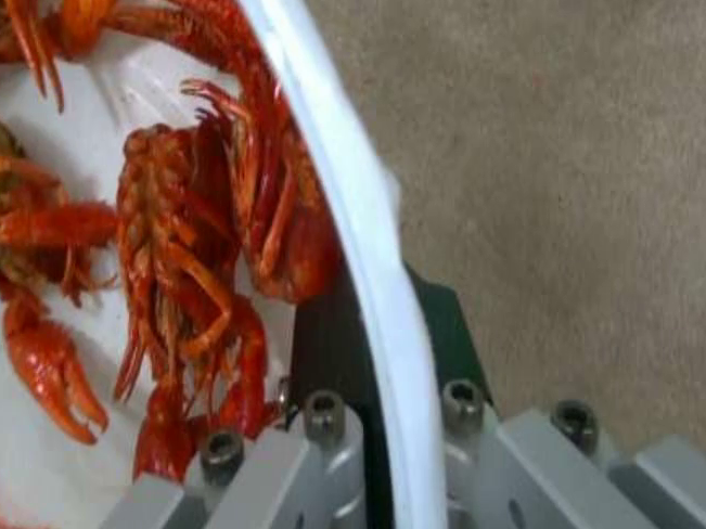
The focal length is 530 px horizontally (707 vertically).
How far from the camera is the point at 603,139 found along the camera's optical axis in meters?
0.645

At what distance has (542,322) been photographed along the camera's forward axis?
0.707 meters

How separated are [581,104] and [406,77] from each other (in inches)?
8.54

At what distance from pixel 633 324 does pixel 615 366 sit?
0.047 meters

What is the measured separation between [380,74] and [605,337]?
38.6cm

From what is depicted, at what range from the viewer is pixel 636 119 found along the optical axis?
0.632 metres

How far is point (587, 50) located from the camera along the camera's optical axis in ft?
2.080

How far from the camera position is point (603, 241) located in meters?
0.666

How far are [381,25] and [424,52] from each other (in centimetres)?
6.5

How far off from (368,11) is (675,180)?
1.328 ft

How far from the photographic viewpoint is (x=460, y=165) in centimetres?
69.9

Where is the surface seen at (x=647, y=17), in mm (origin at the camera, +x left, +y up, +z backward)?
(-338, 213, -612)

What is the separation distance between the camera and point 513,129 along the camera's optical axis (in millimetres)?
673

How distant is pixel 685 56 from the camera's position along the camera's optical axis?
608 mm

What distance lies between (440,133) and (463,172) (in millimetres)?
49

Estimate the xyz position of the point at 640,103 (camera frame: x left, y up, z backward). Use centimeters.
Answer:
(-33.6, 14.2, -62.8)

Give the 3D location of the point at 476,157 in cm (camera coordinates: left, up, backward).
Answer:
(-16.0, 10.4, -69.1)

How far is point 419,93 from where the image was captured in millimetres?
700
